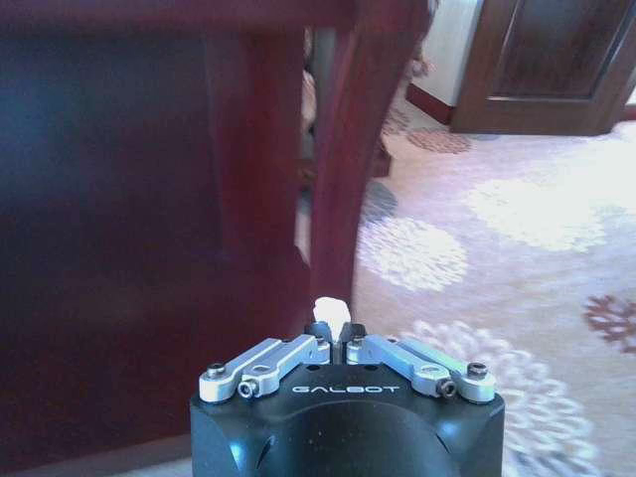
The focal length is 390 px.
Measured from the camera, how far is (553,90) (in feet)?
5.968

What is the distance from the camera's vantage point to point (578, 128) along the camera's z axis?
195.1 cm

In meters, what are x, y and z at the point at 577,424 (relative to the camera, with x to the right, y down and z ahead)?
(0.514, 0.358, 0.752)

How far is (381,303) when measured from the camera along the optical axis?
0.976 metres

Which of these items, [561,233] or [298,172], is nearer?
[298,172]

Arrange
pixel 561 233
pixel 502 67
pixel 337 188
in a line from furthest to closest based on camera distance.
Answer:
pixel 502 67
pixel 561 233
pixel 337 188

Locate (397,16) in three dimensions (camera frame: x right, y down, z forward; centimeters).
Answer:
(6.9, -18.5, 31.7)

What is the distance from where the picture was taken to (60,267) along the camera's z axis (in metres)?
0.784

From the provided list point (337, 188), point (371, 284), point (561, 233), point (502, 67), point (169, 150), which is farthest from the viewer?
point (502, 67)

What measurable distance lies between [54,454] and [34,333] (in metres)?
0.258

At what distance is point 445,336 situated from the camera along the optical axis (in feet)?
2.977

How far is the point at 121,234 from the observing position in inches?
32.85

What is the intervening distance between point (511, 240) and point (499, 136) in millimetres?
889

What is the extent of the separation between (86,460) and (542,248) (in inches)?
49.28

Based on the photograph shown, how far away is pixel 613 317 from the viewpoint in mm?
981

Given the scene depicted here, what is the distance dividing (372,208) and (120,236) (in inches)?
30.43

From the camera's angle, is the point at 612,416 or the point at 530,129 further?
the point at 530,129

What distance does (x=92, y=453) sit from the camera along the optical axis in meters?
0.594

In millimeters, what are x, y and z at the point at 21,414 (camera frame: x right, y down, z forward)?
(-477, 283, 629)

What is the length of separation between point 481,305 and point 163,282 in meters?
0.778

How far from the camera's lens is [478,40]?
1669 millimetres

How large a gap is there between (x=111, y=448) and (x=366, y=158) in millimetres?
584
